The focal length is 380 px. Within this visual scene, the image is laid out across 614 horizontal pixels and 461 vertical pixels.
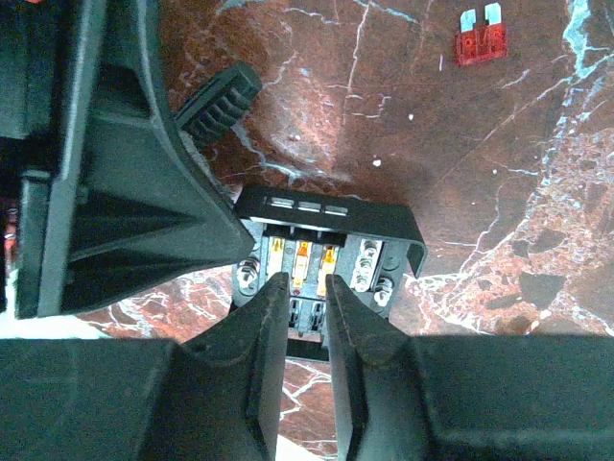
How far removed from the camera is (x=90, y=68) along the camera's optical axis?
0.237 ft

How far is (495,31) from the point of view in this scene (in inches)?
5.58

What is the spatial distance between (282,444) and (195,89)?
10.94 inches

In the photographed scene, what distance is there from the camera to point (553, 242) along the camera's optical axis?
19.2 cm

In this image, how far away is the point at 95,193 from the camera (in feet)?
0.346

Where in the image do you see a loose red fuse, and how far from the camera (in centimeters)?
(477, 36), 14.3 centimeters

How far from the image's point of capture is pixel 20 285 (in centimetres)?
9.6

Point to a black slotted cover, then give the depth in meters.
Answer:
[327, 217], 0.164 meters

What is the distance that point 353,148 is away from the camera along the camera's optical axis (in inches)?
6.76

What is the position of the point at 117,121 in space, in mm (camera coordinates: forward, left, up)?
(89, 46, 27)

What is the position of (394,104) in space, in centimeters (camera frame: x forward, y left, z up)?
(16.0, -3.6, 5.5)

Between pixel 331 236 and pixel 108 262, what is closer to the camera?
pixel 108 262

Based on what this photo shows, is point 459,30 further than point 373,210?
No

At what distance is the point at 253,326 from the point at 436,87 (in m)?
0.125

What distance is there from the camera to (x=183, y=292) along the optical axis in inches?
8.82

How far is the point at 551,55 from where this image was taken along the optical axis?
0.483 ft

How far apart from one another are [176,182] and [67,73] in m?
0.048

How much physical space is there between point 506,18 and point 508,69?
1.9cm

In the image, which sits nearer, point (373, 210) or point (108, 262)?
point (108, 262)
